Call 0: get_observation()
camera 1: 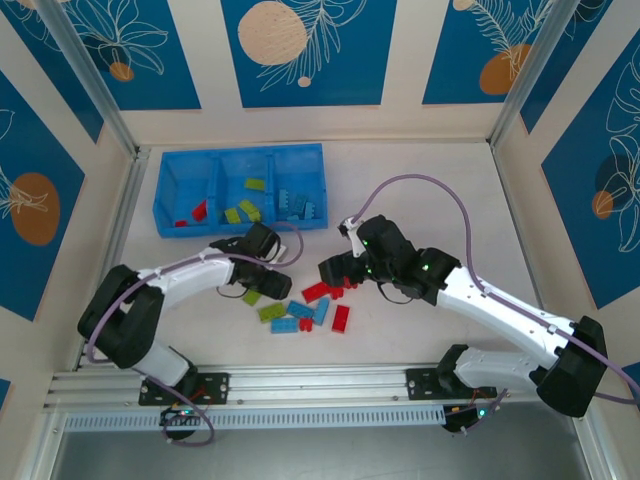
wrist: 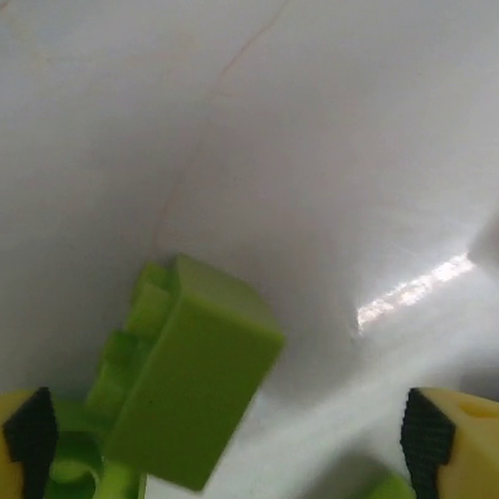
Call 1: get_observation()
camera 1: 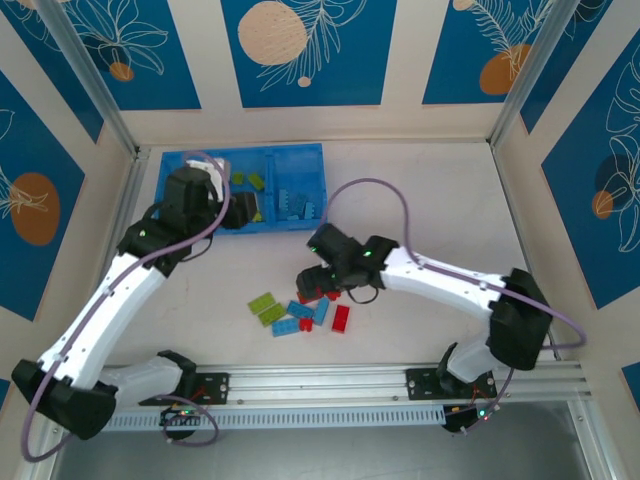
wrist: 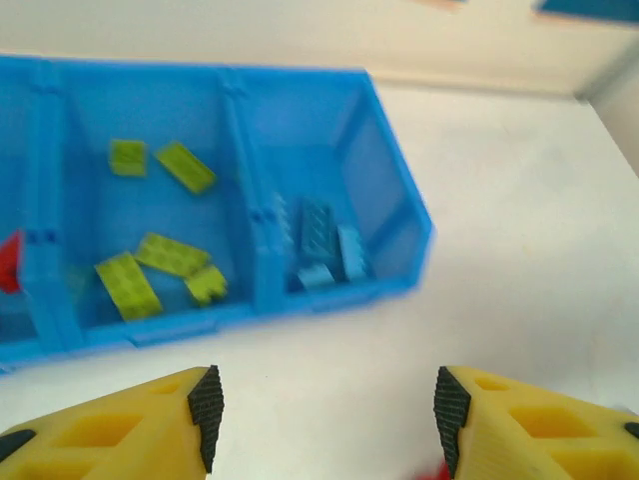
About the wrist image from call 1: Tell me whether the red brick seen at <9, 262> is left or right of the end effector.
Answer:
Left!
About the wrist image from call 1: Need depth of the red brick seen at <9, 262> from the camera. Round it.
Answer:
The red brick seen at <9, 262> sits about 12 in away.
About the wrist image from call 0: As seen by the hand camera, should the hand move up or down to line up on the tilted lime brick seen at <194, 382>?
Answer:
Move up in the image.
